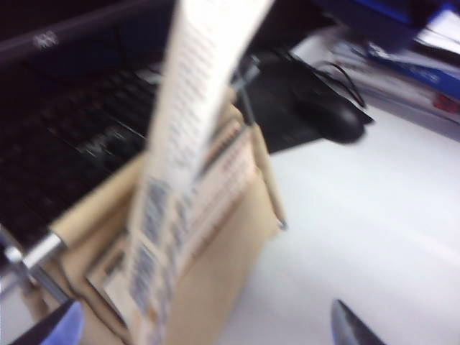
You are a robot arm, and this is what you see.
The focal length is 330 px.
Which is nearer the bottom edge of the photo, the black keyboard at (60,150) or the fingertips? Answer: The fingertips are nearer the bottom of the photo than the black keyboard at (60,150).
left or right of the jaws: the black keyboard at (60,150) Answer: Relative to my fingers, the black keyboard at (60,150) is on my left.
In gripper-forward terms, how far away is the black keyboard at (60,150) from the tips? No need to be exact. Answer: The axial distance from the jaws to the black keyboard at (60,150) is 25 cm.
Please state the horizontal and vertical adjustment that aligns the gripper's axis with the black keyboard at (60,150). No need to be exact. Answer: To center the black keyboard at (60,150) on the tool axis, the gripper moves 18 cm left and 7 cm down.
